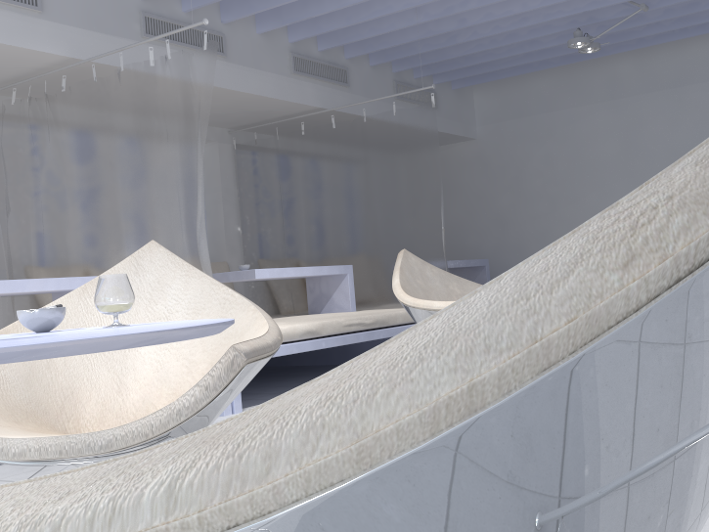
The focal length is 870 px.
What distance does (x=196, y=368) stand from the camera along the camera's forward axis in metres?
2.34

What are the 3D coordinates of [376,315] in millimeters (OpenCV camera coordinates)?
(142, 307, 5411)

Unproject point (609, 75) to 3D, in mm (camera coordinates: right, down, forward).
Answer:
(2403, -1792, 7996)

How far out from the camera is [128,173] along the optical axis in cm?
476

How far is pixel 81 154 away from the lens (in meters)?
4.93

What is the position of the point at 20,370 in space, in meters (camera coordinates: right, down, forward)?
(-0.88, 0.27, 2.36)

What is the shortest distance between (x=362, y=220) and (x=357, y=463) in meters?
6.22

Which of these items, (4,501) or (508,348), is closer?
(508,348)

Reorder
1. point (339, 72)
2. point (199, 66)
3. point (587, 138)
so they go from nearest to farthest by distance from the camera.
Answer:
point (199, 66) → point (339, 72) → point (587, 138)

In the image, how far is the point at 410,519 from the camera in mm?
377

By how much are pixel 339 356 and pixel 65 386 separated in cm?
437

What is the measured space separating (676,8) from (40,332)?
6.15 metres

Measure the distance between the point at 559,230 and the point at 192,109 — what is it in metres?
4.79

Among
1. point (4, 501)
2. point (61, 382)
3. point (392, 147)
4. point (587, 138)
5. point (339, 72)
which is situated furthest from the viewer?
point (587, 138)

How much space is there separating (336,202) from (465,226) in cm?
258

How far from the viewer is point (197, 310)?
2.44 metres

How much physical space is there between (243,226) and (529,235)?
9.62 ft

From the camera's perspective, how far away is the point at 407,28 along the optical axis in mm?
6729

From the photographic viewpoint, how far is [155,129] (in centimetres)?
470

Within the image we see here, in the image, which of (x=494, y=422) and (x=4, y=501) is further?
(x=4, y=501)

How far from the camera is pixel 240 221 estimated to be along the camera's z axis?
7.41m

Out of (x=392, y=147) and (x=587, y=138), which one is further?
(x=587, y=138)

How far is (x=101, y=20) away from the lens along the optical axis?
517 cm
